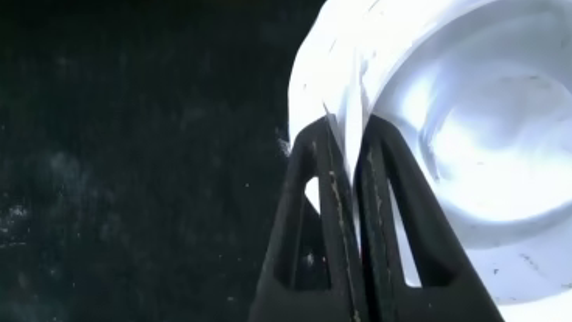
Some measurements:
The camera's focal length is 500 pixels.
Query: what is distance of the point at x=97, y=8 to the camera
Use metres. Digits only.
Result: 0.124
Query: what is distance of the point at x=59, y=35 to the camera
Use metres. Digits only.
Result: 0.126
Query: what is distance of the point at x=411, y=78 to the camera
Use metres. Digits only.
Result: 0.122
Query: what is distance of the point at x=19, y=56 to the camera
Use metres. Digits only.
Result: 0.129
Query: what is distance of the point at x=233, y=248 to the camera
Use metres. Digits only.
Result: 0.153
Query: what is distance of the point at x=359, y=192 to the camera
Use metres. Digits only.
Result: 0.099
